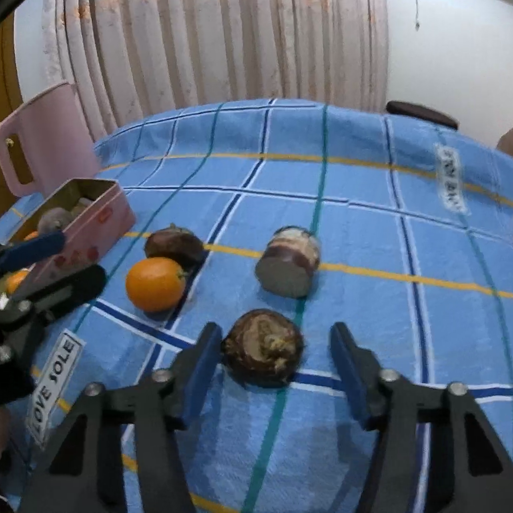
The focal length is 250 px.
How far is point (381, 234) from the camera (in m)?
0.183
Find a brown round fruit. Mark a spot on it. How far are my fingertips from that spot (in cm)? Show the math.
Where the fingertips would meet: at (276, 334), depth ≈ 12.9 cm
Brown round fruit: at (264, 346), depth ≈ 10.9 cm
Forward = object depth - fingertip depth = 10.9 - 12.9 = -2.0 cm
Right of the fingertips ≈ -0.6 cm
Down from the fingertips ≈ 0.0 cm
Total distance = √(forward² + right² + down²) = √((-2.0)² + (-0.6)² + 0.0²) = 2.1 cm
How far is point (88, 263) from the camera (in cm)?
9.3
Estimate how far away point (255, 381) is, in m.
0.111
